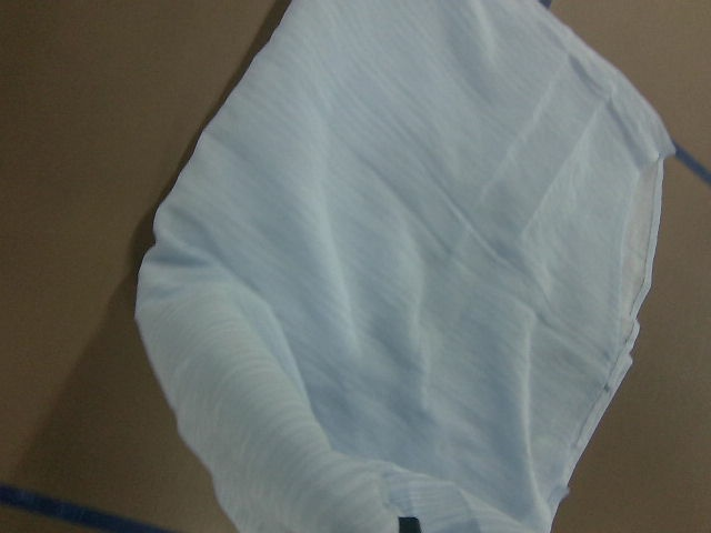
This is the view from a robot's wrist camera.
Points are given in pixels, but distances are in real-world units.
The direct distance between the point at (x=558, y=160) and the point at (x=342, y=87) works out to 6.7 inches.
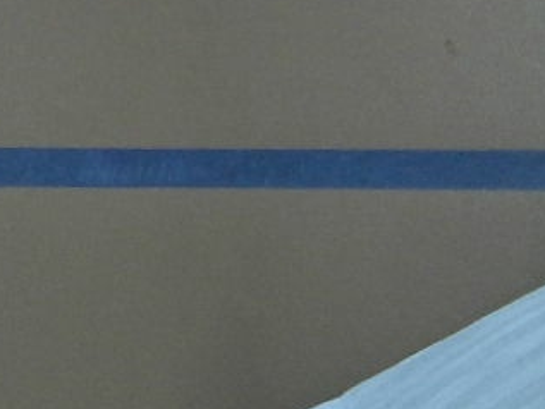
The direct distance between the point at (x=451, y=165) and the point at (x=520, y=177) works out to 0.6 inches.
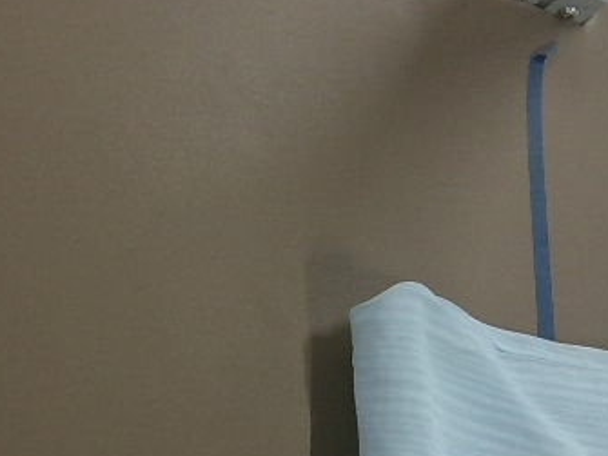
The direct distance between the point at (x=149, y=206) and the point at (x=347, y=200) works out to 3.6 inches.
